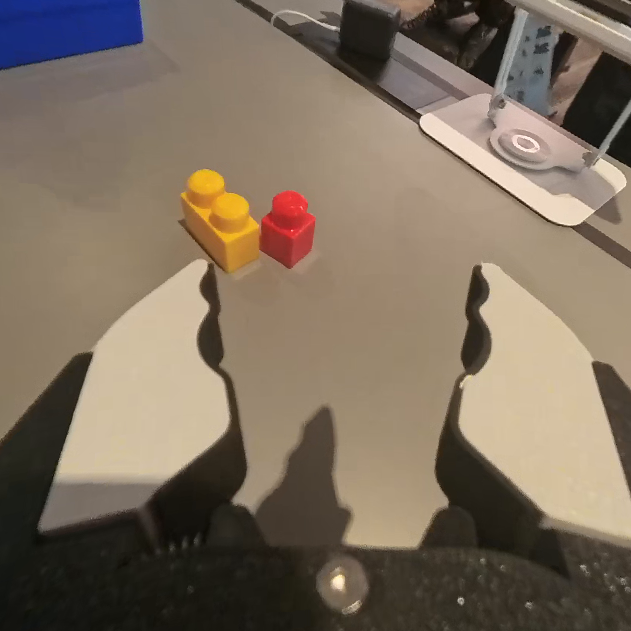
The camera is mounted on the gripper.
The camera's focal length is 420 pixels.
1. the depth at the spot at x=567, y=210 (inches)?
16.8
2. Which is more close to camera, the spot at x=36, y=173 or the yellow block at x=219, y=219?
yellow block at x=219, y=219
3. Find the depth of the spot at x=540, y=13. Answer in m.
0.354
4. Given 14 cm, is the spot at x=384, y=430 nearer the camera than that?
No
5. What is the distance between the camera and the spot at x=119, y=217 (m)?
0.366
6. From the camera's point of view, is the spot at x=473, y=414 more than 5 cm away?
Yes
